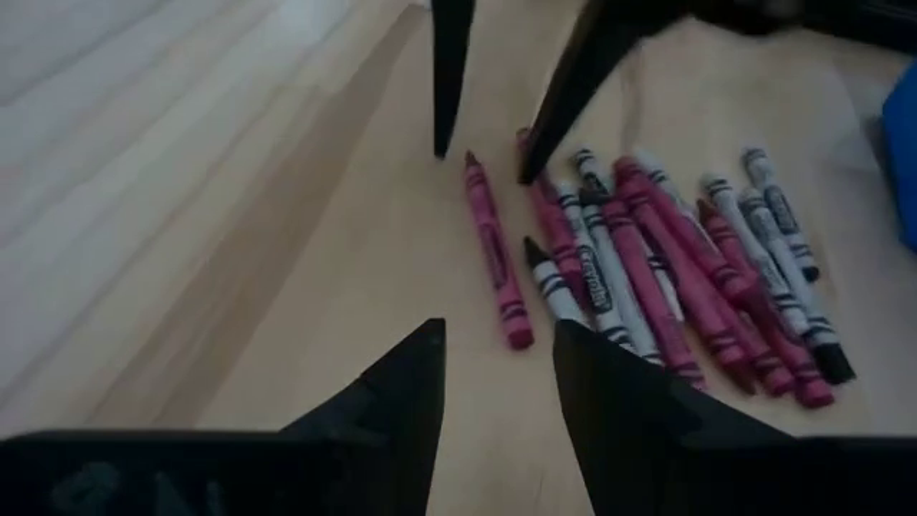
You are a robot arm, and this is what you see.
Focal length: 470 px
1. Is the gripper located right or left of the silvery-grey crayon seen at [755, 159] in the camera view? Return JSON.
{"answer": "left"}
2. Which lateral direction should the grey crayon seen at [714, 184] be displaced in so that it is horizontally centred in the frame, the camera remaining stationary? Return JSON.
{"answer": "left"}
